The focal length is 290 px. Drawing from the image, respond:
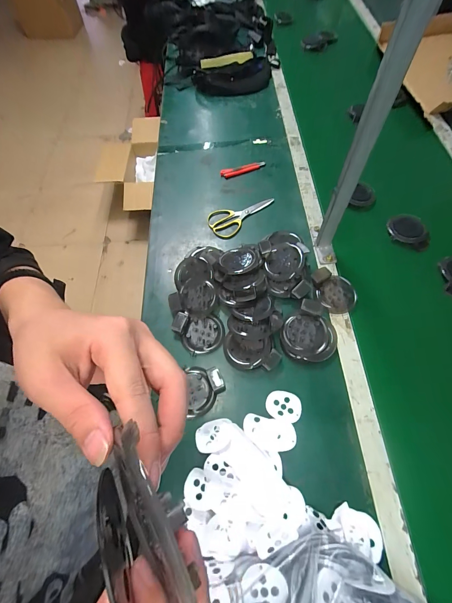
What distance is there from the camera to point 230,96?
0.97 metres

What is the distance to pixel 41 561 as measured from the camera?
0.684ft

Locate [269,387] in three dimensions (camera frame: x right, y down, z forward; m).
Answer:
(0.082, 0.160, 0.540)

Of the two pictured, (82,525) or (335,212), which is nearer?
(82,525)

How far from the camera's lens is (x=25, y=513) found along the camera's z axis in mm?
205

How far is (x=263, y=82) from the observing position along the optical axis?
0.99 m

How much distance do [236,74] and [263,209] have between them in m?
0.66

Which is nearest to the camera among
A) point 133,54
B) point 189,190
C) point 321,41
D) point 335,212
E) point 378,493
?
point 378,493

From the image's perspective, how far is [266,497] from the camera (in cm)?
45.4

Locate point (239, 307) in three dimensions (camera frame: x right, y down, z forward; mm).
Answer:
(27, 11, 587)

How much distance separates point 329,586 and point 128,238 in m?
1.63

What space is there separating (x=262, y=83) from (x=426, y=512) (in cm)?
137.2

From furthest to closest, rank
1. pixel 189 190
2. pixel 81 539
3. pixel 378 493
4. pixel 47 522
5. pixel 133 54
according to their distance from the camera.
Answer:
1. pixel 133 54
2. pixel 189 190
3. pixel 378 493
4. pixel 81 539
5. pixel 47 522

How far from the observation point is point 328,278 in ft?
2.06

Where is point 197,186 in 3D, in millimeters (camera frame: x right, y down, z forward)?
(-81, -326, 793)

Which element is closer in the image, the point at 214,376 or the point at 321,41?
the point at 214,376

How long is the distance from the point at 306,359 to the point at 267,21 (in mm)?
1374

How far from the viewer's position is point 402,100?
0.92m

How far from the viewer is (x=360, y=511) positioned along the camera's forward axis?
0.45 meters

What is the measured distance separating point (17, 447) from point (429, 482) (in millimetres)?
903

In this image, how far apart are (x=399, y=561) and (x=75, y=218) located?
6.714 feet

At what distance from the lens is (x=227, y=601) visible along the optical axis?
36.2 cm

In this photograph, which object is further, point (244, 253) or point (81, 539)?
point (244, 253)
